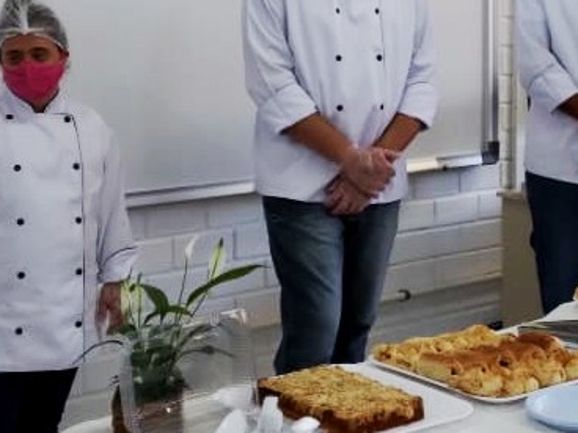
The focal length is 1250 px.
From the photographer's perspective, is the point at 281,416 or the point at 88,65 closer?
the point at 281,416

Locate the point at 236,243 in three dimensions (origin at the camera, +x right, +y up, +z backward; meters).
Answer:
(-0.16, -0.08, -3.87)

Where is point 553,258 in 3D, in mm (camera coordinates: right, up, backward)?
(734, -116, -3430)

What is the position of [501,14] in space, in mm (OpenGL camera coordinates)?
(770, 730, -4473)

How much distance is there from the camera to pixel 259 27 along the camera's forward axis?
3.12 metres

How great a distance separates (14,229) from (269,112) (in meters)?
0.68

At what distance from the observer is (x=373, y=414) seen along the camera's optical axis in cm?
188

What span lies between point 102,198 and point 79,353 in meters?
0.37

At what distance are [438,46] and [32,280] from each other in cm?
191

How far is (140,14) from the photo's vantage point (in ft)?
11.7

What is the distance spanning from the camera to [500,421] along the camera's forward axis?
1.96 metres

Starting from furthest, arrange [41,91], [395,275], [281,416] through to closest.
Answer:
[395,275]
[41,91]
[281,416]

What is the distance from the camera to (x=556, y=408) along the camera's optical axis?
1.97 meters

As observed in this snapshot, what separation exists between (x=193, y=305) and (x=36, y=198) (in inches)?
38.2

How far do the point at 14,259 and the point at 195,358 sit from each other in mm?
1117

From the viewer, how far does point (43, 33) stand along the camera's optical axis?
9.33 feet

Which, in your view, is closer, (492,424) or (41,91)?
(492,424)

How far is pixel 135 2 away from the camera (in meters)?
3.56

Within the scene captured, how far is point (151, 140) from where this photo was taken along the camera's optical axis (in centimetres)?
363

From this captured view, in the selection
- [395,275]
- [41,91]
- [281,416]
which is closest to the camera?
[281,416]

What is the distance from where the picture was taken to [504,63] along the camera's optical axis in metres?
4.51

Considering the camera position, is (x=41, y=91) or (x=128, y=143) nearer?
(x=41, y=91)

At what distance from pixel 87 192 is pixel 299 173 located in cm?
52
